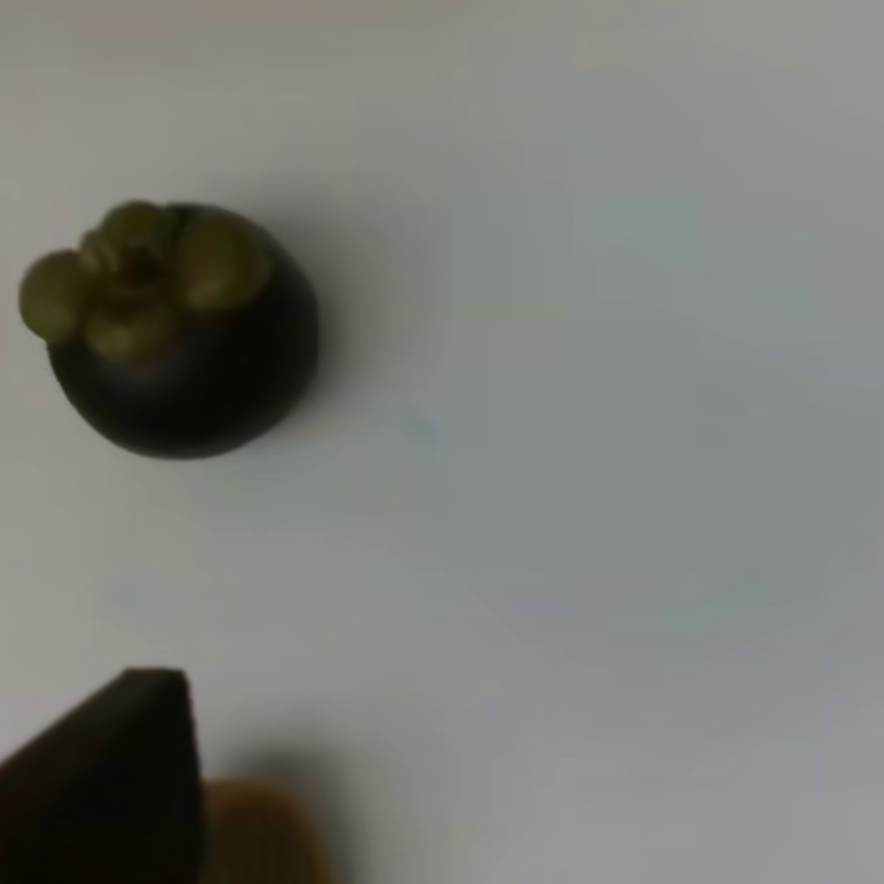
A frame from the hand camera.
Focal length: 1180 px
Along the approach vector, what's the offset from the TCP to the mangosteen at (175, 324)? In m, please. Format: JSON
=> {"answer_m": 0.148}
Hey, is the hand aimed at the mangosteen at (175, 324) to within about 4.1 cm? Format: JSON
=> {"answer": false}
